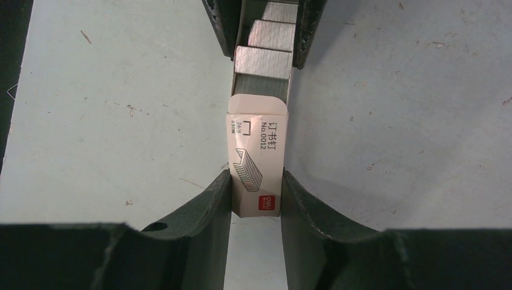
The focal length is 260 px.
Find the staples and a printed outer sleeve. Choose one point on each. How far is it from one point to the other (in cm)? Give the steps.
Staples: at (264, 60), depth ≈ 11.9 cm
Printed outer sleeve: at (256, 151), depth ≈ 12.7 cm
Gap across the image ≈ 4.2 cm
Depth gap = 12.7 - 11.9 = 0.8 cm
Distance = √(gap across the image² + depth gap²) = √(4.2² + 0.8²) = 4.3 cm
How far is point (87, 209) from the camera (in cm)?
15.7
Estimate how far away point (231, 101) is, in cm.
12.2
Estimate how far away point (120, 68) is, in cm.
13.2
